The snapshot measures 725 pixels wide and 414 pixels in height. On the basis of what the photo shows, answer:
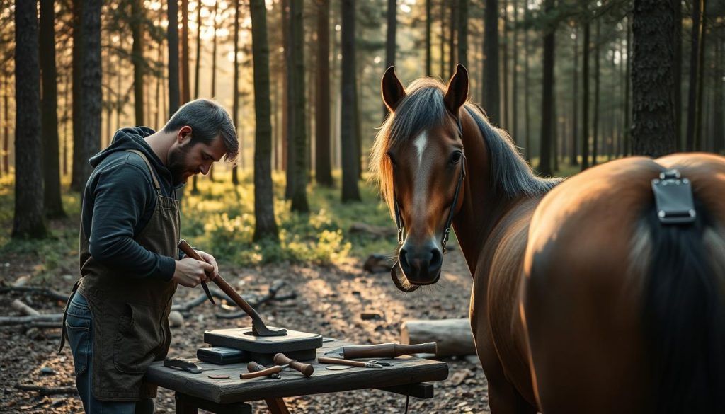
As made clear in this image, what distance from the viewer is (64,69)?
927 inches

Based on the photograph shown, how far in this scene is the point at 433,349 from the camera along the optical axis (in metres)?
3.97

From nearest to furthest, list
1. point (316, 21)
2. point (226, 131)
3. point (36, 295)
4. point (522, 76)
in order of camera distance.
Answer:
point (226, 131) → point (36, 295) → point (316, 21) → point (522, 76)

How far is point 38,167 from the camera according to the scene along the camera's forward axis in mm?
14945

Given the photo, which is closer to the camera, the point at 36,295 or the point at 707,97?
the point at 36,295

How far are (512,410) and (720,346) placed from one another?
1722 millimetres

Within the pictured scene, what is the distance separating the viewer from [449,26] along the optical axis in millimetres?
31750

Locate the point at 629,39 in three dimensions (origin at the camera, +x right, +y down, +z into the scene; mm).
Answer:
(10953, -6895, 28469)

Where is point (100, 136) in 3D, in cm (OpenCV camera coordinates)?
(-490, -131, 1294)

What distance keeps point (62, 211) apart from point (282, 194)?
11.6 m

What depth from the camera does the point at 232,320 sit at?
9.93 metres

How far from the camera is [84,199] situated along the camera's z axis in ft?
12.0

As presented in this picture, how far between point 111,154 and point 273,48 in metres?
29.5

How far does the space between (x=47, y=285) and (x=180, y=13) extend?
528 inches

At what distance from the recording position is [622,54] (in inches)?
2023

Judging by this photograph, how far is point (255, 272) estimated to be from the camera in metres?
13.4

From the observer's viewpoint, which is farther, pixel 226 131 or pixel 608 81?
pixel 608 81

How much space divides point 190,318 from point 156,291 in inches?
252

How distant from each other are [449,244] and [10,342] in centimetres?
1151

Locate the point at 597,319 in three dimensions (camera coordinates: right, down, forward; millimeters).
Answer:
(742, 355, 2184)

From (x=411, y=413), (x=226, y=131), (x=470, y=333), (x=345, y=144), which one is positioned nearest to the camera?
(x=226, y=131)

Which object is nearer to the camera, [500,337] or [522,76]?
[500,337]

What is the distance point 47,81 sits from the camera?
19.2 m
